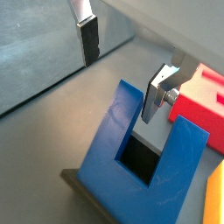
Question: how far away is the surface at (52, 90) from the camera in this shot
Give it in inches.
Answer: 11.3

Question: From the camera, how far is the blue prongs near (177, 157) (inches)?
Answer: 5.1

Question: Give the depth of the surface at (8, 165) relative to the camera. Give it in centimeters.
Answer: 18.0

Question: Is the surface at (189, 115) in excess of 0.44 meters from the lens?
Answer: nope

